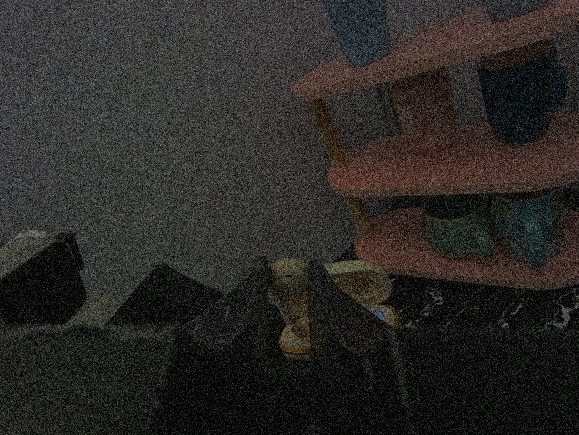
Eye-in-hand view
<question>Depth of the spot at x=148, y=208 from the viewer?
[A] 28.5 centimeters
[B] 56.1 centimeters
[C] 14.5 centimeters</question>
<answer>B</answer>
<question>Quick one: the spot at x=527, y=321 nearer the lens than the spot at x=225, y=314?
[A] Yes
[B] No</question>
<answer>B</answer>
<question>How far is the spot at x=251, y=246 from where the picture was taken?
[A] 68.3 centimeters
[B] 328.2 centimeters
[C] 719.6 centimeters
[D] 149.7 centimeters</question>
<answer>A</answer>
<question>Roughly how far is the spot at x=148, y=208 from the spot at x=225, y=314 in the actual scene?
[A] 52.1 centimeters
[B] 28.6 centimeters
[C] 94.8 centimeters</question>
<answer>A</answer>
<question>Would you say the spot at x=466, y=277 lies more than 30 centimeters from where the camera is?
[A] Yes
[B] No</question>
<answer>A</answer>
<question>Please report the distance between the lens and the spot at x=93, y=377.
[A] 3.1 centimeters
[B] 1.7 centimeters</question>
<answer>A</answer>
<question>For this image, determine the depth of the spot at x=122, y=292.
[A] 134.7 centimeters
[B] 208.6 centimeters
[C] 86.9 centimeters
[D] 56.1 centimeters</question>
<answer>D</answer>
